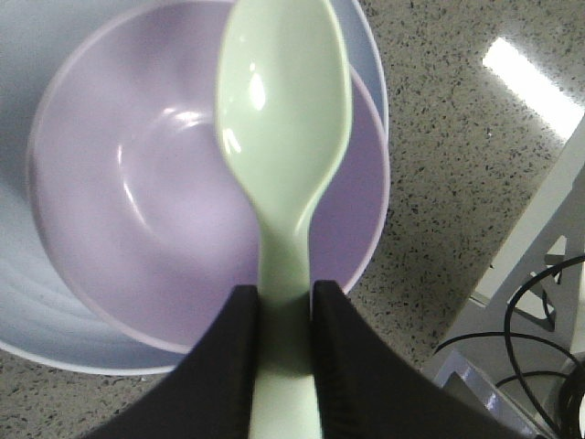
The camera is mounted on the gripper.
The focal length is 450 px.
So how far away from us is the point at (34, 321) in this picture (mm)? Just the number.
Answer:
178
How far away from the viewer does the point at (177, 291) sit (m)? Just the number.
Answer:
0.194
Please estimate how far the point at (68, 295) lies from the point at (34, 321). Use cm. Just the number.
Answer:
1.6
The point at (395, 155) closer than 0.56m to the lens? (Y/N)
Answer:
Y
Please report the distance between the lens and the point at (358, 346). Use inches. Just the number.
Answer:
3.4
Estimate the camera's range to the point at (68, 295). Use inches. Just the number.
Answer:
7.5
